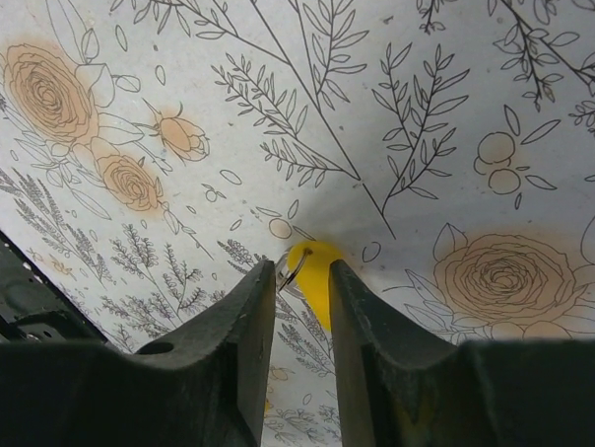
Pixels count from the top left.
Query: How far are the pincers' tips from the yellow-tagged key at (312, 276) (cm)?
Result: Approximately 1 centimeter.
